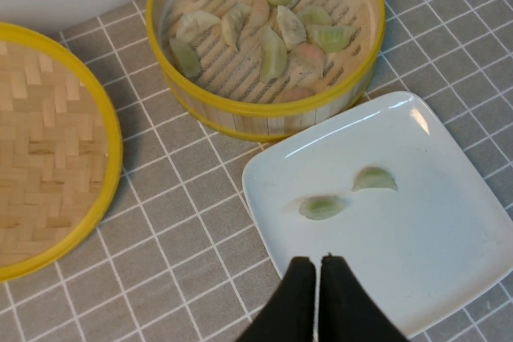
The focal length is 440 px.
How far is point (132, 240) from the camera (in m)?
0.45
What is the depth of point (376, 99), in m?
0.49
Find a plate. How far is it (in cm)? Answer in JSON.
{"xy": [426, 240], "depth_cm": 45.9}
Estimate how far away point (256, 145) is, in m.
0.49
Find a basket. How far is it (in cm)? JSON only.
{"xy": [58, 127], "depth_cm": 45.8}
